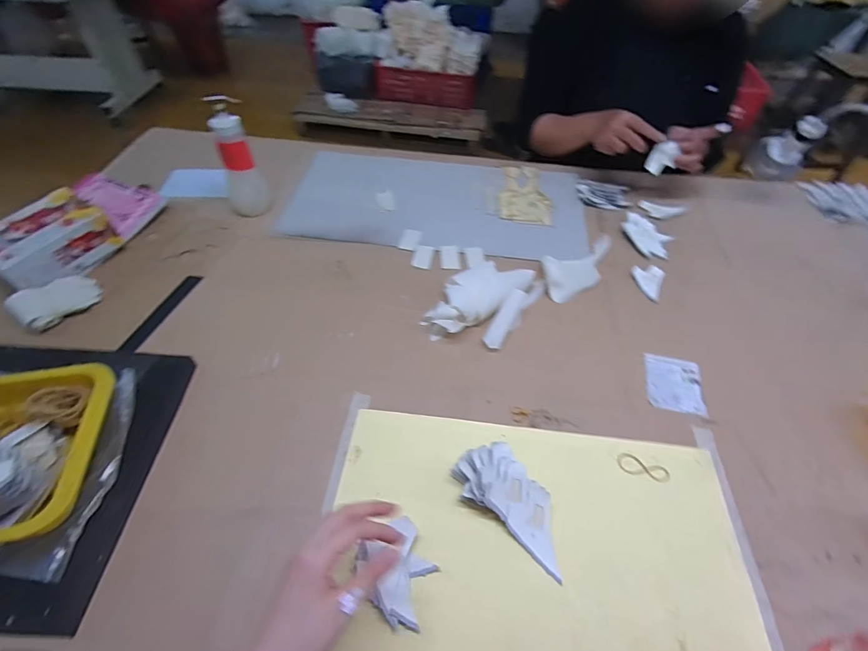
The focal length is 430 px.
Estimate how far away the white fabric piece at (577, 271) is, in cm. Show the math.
Edge pixels: (542, 268), (610, 242)
Physical size ≈ 12.5 cm
Apparent size = √((610 - 542)² + (268 - 242)²) = 73 px
Distance = focal length · physical size / apparent size = 430 · 12.5 / 73 = 73.6 cm
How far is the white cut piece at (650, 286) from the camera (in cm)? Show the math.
Edge pixels: (652, 265), (652, 301)
Physical size ≈ 6.2 cm
Apparent size = 301 - 265 = 36 px
Distance = focal length · physical size / apparent size = 430 · 6.2 / 36 = 74.1 cm
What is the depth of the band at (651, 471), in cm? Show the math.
Edge pixels: (616, 457), (669, 479)
Physical size ≈ 7.0 cm
Apparent size = √((669 - 616)² + (479 - 457)²) = 57 px
Distance = focal length · physical size / apparent size = 430 · 7.0 / 57 = 52.8 cm
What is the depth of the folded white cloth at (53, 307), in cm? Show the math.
Edge pixels: (16, 320), (95, 280)
Physical size ≈ 13.1 cm
Apparent size = √((95 - 16)² + (320 - 280)²) = 89 px
Distance = focal length · physical size / apparent size = 430 · 13.1 / 89 = 63.3 cm
